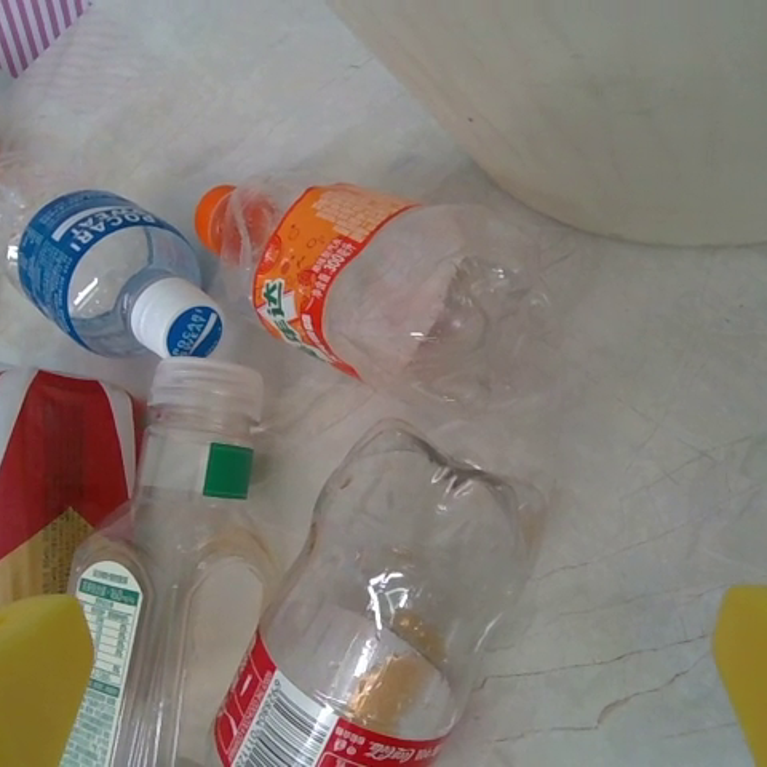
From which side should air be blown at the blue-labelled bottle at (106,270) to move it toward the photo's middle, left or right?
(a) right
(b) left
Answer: (b) left
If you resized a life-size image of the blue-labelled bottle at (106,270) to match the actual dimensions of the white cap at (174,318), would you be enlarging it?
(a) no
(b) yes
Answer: (a) no
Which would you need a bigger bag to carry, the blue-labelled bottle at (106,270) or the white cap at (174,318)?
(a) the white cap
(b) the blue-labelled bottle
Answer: (b) the blue-labelled bottle
